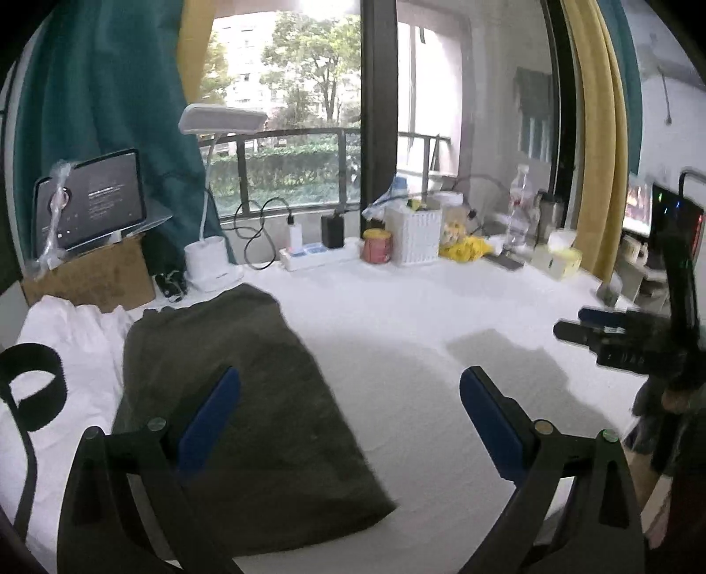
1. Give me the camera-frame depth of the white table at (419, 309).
about 402 millimetres
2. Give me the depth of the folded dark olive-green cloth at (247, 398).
about 232 millimetres
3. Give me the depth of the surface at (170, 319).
about 311 millimetres
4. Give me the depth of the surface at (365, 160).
about 599 millimetres
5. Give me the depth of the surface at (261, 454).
about 182 millimetres
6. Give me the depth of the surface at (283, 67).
about 450 millimetres
